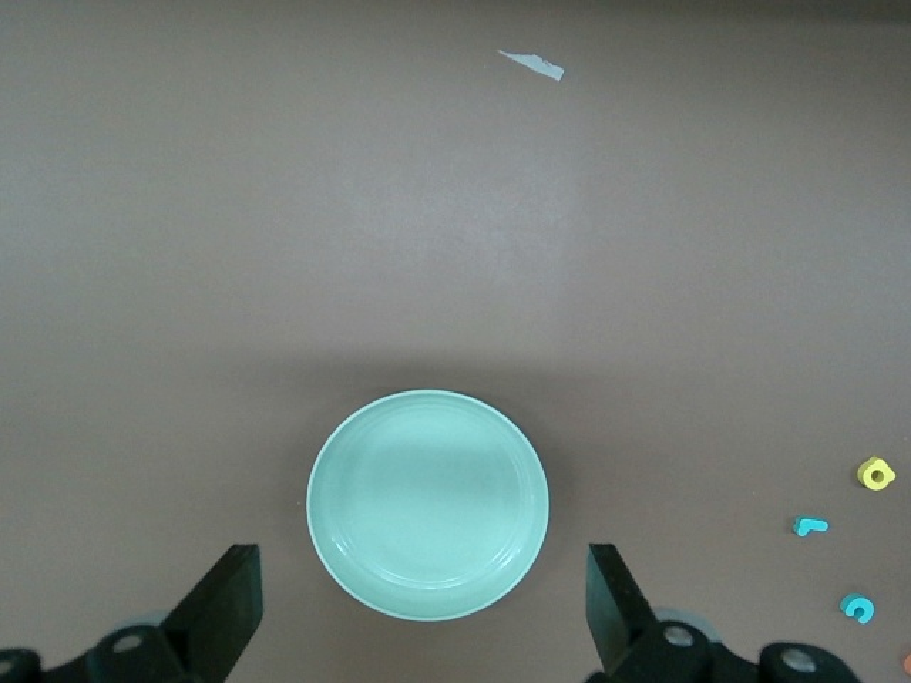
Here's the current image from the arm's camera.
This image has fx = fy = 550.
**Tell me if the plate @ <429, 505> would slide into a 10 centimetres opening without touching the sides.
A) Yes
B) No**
B)

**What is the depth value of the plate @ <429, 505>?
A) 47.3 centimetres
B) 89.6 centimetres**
A)

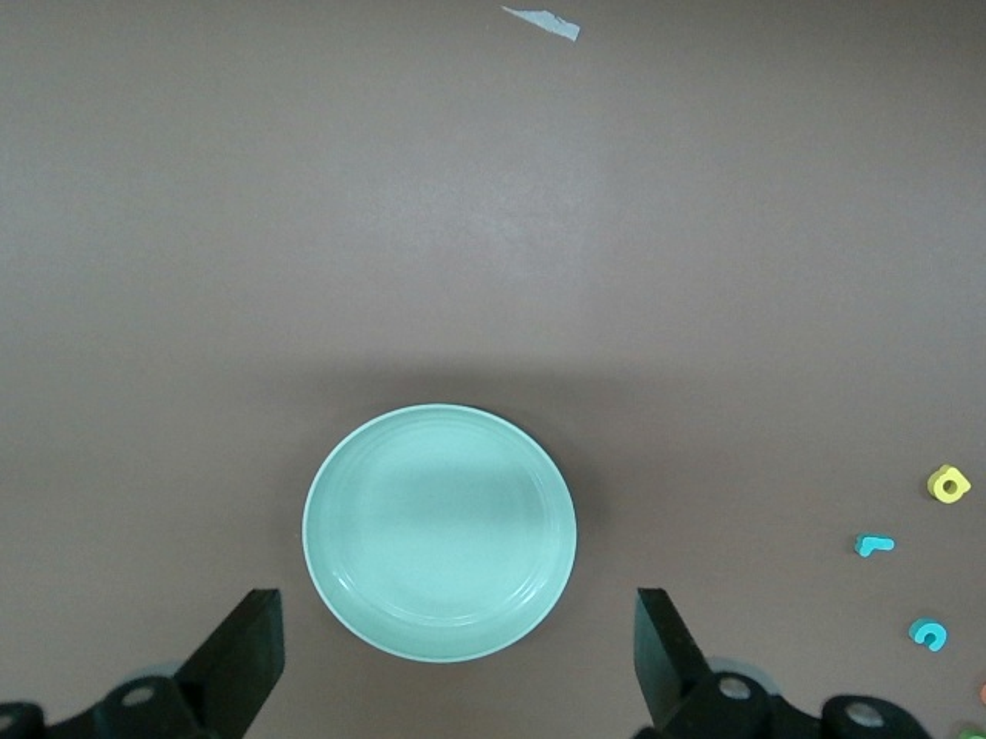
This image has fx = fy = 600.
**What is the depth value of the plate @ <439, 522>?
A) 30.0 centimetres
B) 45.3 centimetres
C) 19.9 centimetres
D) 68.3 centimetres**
B)

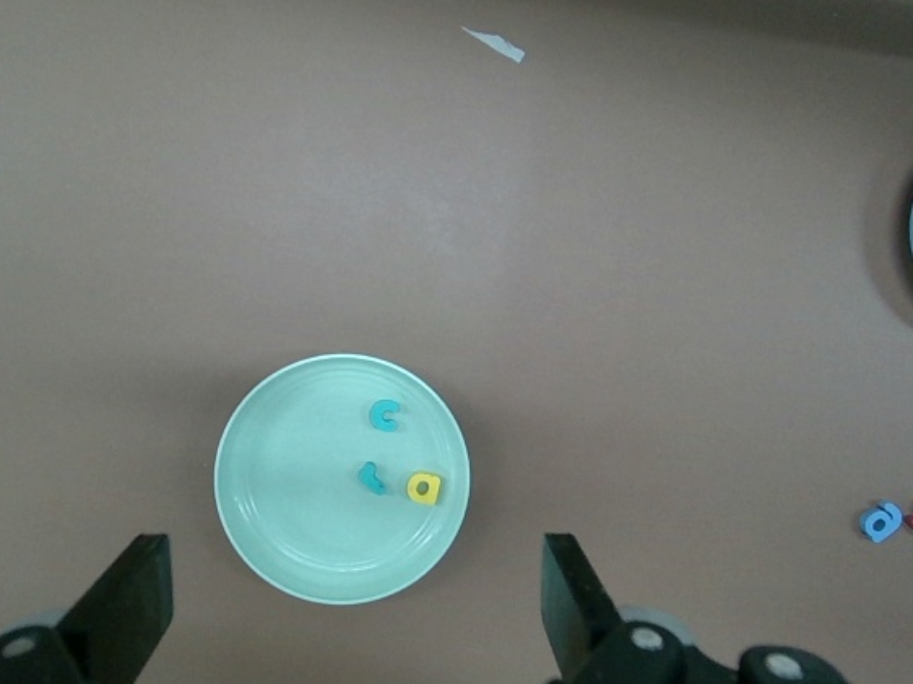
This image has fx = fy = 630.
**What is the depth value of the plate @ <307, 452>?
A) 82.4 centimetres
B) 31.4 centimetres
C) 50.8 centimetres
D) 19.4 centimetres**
C)

